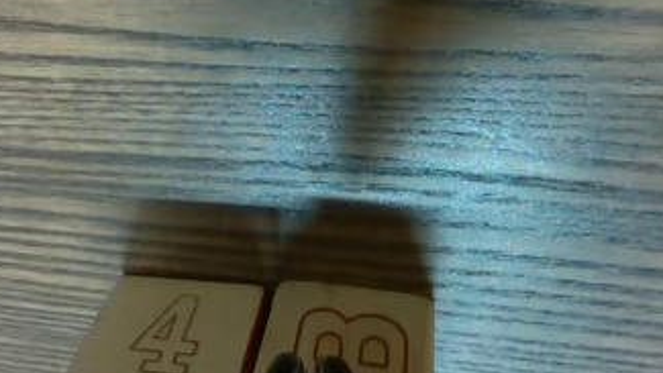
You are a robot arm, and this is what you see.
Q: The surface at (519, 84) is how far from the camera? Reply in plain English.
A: About 9.6 centimeters from the camera.
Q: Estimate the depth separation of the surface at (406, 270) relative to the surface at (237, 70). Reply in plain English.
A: Estimated 2.0 centimeters.
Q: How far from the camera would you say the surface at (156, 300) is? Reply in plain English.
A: Around 12.5 centimeters.
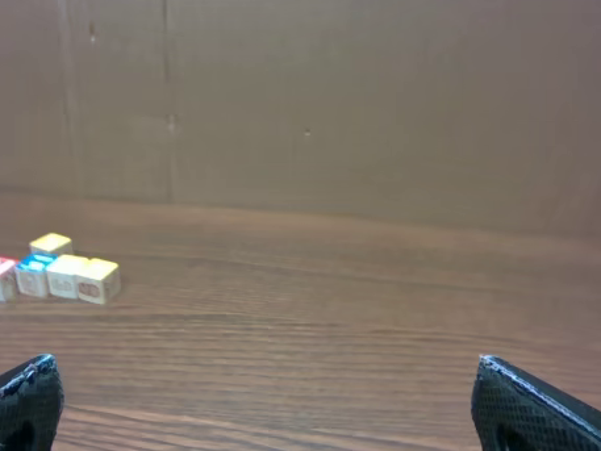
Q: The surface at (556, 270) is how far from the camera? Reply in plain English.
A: About 55.1 centimeters from the camera.
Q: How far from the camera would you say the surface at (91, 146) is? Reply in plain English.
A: Around 58.9 centimeters.
